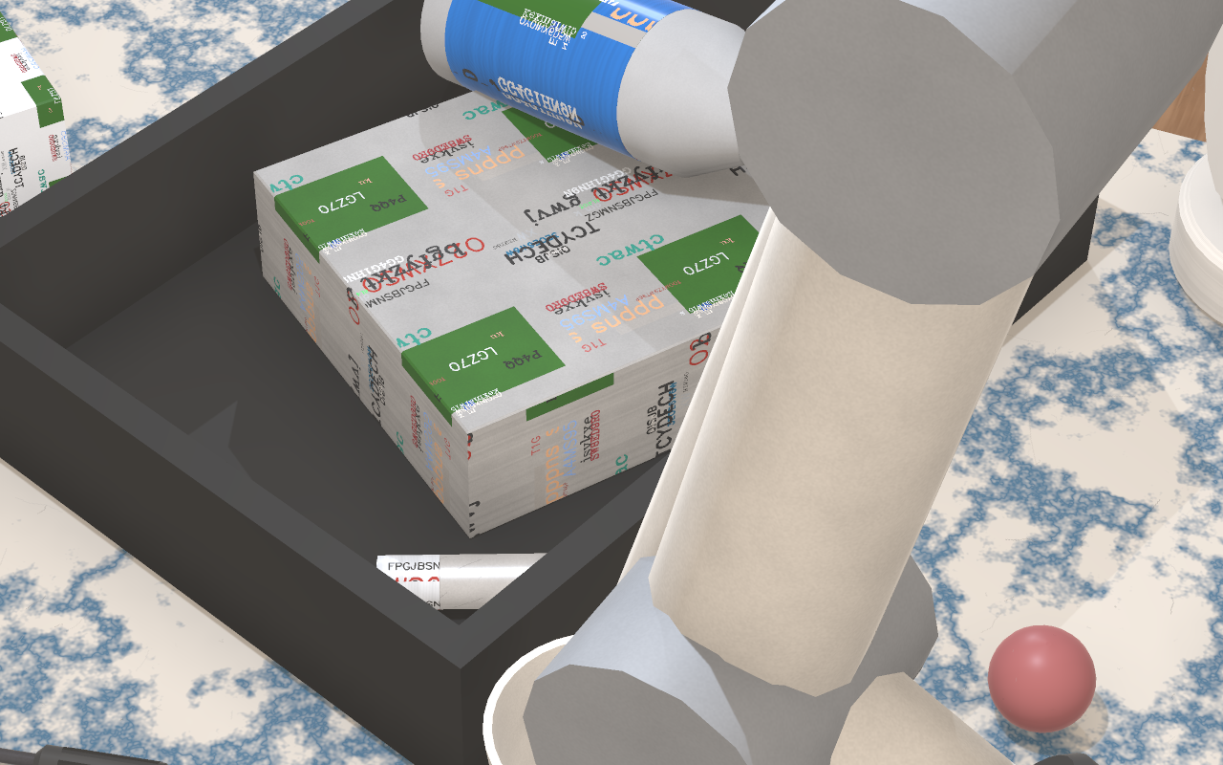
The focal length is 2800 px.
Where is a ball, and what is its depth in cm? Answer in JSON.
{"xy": [1041, 679], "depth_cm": 102.0}
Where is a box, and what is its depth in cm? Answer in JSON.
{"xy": [507, 294], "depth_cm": 112.2}
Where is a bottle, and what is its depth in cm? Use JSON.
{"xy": [600, 72], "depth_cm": 114.6}
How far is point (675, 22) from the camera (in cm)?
114.2
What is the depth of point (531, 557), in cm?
107.4
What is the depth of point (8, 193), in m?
1.231
